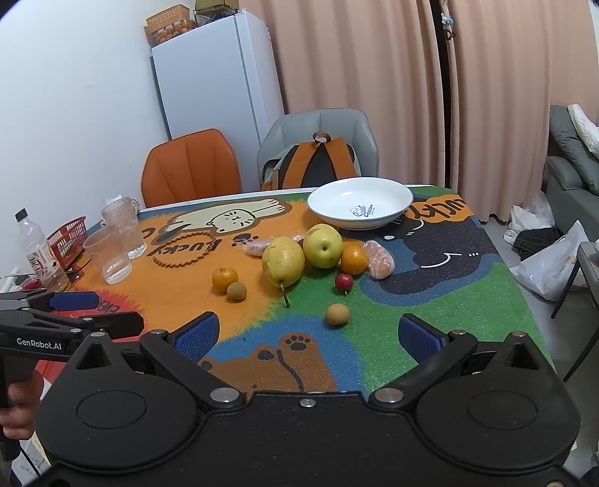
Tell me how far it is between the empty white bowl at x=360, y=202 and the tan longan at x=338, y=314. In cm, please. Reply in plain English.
The distance from the empty white bowl at x=360, y=202 to the tan longan at x=338, y=314 is 31.8cm.
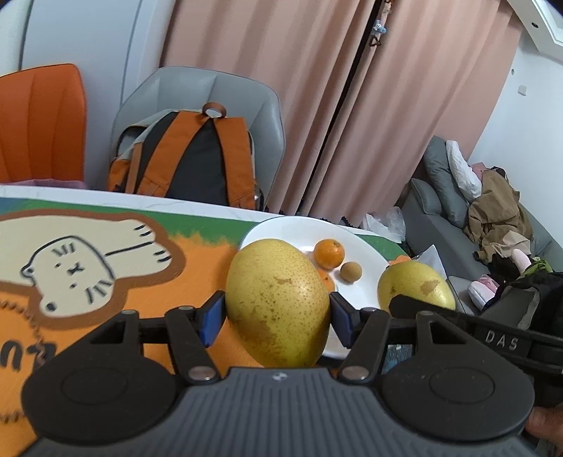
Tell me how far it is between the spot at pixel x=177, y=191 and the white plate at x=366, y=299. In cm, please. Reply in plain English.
The distance from the spot at pixel x=177, y=191 to the white plate at x=366, y=299 is 42.0cm.
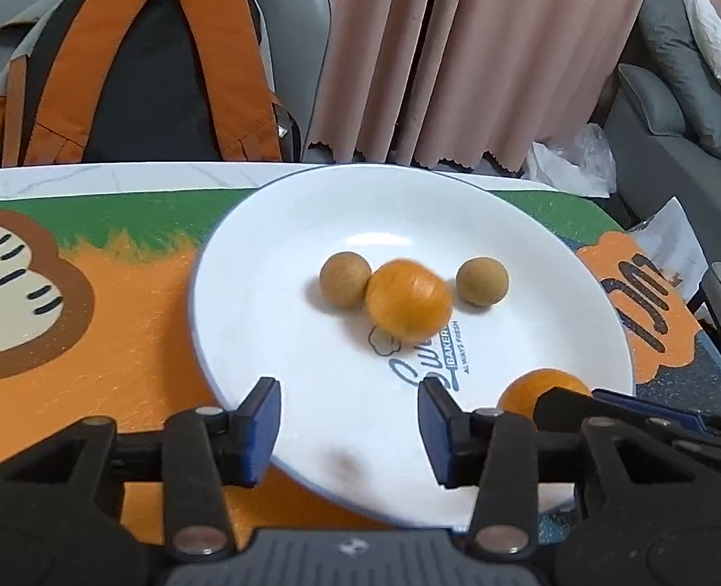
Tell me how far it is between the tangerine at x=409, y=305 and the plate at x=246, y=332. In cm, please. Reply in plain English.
The distance from the tangerine at x=409, y=305 to the plate at x=246, y=332 is 6.9cm.
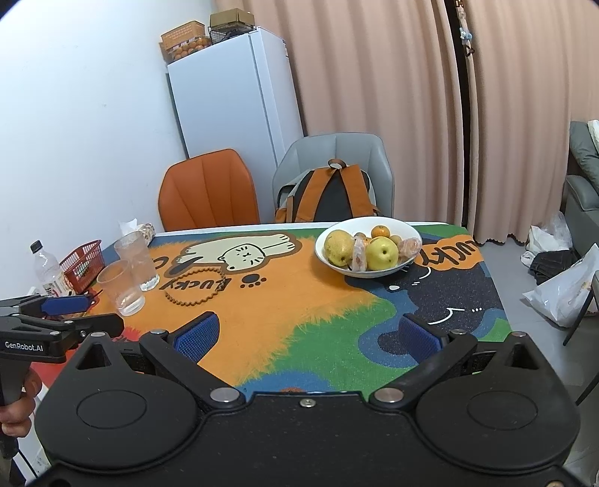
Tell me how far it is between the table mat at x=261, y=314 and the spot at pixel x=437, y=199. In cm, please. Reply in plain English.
The distance from the table mat at x=261, y=314 to the spot at pixel x=437, y=199 is 152.6cm.
